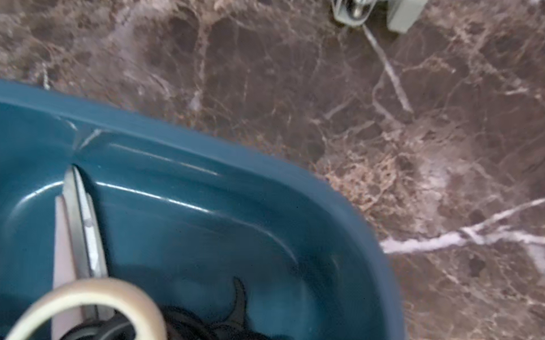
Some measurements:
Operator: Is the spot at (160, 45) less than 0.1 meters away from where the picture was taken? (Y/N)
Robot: N
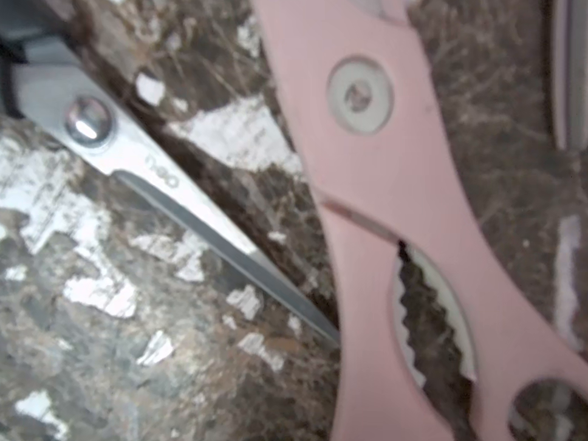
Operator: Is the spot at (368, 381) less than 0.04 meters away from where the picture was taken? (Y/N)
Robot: N
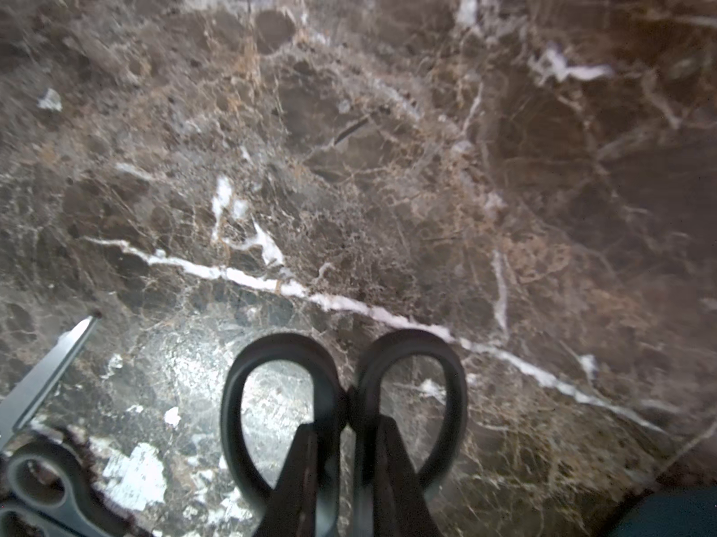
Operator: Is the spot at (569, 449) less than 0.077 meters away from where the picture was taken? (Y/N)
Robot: N
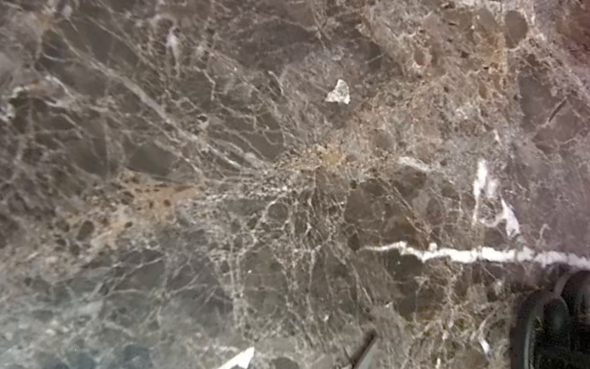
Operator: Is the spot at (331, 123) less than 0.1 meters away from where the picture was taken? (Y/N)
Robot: N
